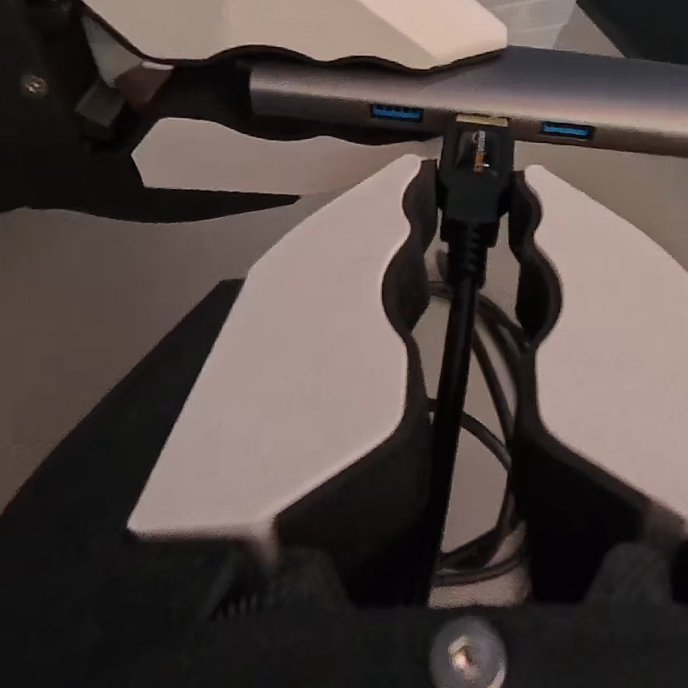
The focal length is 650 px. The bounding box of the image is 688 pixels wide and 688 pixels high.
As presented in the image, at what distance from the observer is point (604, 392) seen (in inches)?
3.00

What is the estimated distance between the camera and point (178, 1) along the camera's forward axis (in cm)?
13.2

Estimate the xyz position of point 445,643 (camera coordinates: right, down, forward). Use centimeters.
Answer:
(0.9, 2.3, 5.8)

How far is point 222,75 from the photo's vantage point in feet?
0.528

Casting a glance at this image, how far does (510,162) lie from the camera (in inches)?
5.10

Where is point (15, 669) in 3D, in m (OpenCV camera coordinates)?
(-0.025, 0.025, 0.067)

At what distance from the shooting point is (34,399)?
1.108 ft

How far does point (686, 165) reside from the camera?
1.330ft

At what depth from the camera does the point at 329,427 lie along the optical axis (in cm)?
7.9

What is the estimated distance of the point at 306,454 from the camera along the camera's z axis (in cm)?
7.7

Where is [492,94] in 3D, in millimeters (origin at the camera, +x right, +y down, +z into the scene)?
(34, -58, 137)

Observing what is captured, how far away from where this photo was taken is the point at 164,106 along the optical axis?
0.520ft
